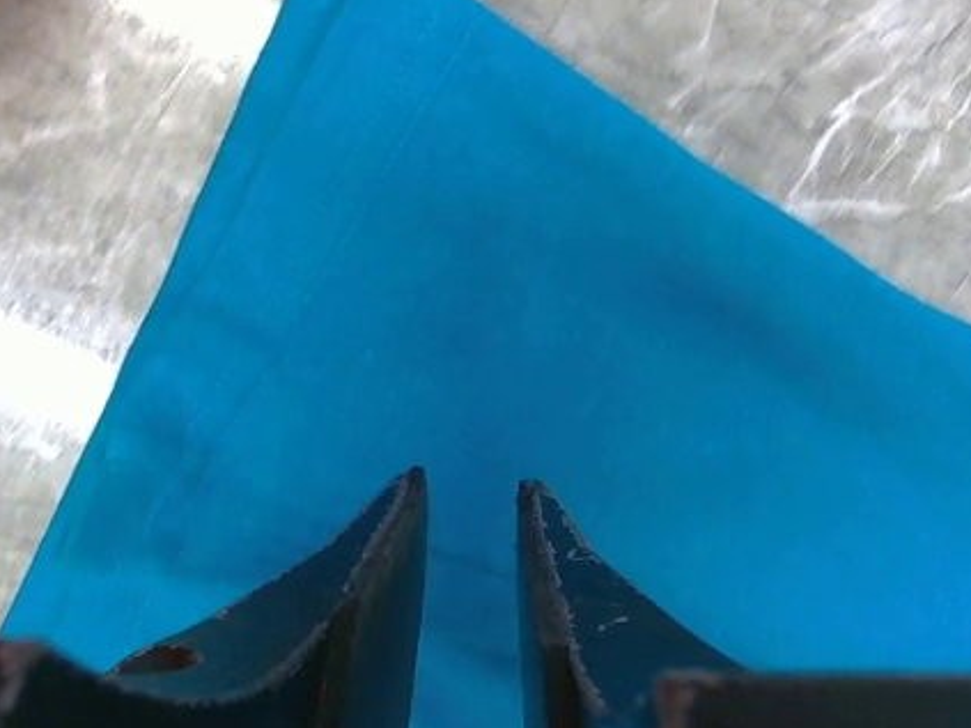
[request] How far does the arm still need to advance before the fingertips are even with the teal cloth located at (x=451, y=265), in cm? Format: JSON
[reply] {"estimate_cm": 5.2}
